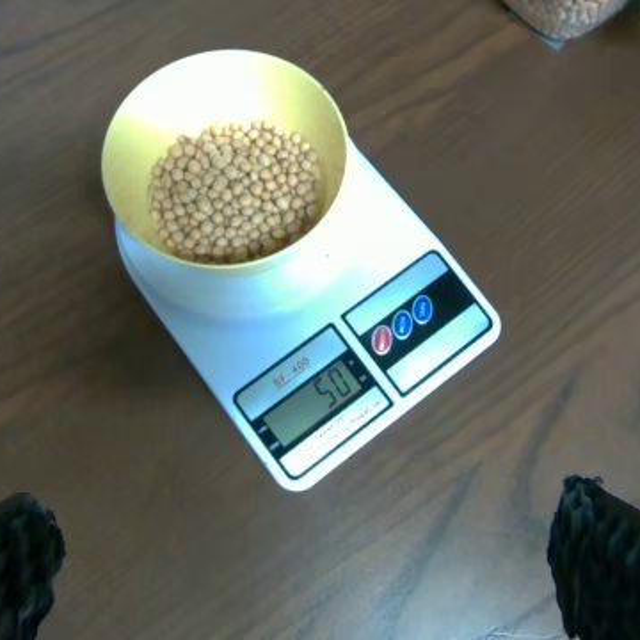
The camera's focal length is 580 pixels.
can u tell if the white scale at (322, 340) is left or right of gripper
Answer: Easy: right.
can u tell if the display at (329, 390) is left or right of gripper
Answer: Easy: right.
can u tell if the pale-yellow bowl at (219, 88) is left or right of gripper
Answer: Easy: left.
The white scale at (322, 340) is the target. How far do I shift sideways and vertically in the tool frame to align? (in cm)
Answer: You'd move 1.0cm to the right and 7.5cm down.
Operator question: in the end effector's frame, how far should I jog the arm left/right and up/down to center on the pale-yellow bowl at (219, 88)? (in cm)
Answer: Shift 4.5cm to the left and 4.9cm up.
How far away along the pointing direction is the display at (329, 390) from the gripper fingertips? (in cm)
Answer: The display at (329, 390): 19.0cm.
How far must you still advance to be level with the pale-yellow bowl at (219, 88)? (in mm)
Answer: I'd say 259mm.
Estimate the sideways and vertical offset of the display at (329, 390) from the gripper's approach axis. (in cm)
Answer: Move the gripper 1.4cm to the right and 9.7cm down.
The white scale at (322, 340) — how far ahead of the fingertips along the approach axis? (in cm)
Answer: I'd say 20.6cm.
